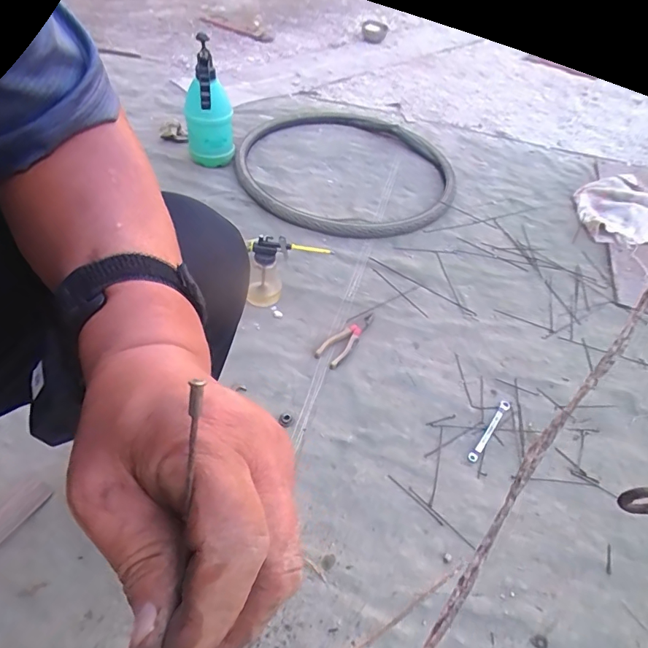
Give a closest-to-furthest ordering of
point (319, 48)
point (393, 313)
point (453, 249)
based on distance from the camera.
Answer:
point (393, 313) → point (453, 249) → point (319, 48)

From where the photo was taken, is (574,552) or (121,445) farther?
(574,552)

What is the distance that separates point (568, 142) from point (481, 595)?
121.4cm

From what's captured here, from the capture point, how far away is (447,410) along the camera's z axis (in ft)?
2.58

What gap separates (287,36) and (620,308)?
6.289 ft

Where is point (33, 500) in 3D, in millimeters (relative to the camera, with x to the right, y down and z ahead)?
(-417, 253, 631)

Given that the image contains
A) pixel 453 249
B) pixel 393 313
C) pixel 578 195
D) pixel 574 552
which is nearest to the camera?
pixel 574 552

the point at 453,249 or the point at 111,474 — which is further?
the point at 453,249

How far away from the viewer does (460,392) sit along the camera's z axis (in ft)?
2.66

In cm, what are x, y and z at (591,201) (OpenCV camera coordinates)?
(70.2, -32.1, 115.6)

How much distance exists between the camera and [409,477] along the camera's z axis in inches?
27.83

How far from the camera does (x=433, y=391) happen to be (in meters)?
0.81

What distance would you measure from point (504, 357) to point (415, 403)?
8.63 inches

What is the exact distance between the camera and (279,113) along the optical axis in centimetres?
150.3

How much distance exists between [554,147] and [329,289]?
855 mm

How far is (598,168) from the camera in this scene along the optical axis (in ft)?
4.20

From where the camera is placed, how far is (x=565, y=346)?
90.7cm

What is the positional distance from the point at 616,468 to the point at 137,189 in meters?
0.82

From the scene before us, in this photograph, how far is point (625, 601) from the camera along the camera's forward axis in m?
0.61

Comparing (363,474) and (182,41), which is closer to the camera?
(363,474)

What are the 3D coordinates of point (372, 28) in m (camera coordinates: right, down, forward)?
(0.247, -1.505, 2.239)

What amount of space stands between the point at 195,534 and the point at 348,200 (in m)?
1.11

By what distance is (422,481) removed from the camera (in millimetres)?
704
